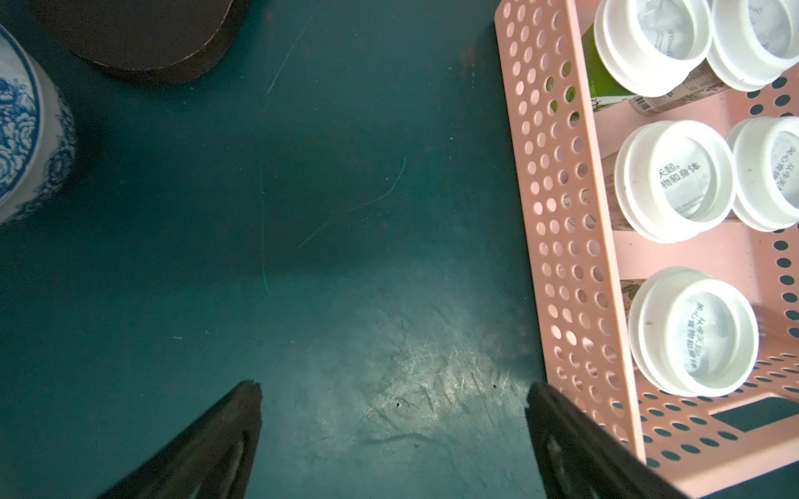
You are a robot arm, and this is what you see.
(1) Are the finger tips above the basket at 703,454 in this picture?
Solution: Yes.
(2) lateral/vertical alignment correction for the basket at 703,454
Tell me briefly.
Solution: 7.1 inches right and 3.6 inches down, roughly.
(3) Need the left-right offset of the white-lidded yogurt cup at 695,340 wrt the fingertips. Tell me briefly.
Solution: Roughly 7.0 inches right for the white-lidded yogurt cup at 695,340.
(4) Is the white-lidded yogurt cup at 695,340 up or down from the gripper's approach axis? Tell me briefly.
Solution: It's down.
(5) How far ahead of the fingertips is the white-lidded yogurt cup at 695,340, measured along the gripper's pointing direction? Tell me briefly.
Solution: 2.4 inches ahead.
